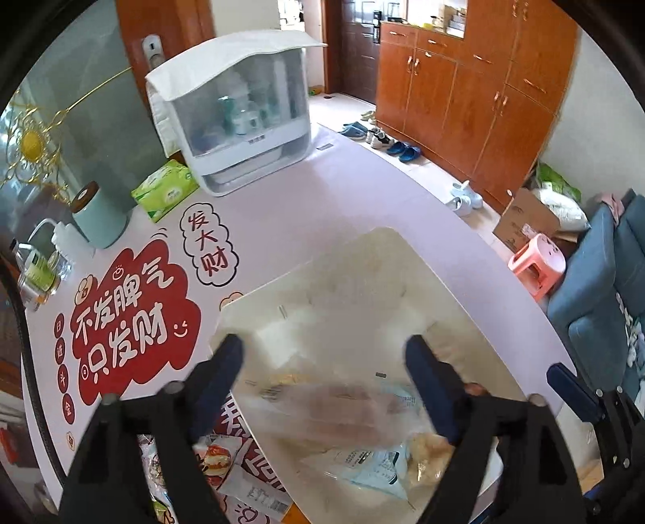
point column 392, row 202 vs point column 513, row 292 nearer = Point column 513, row 292
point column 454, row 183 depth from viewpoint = 148.8 cm
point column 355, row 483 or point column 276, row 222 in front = Point column 355, row 483
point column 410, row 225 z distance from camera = 40.2 cm
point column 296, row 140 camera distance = 45.8 cm
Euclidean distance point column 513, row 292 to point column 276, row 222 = 42.9 cm
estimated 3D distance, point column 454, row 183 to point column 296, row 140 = 147.5 cm
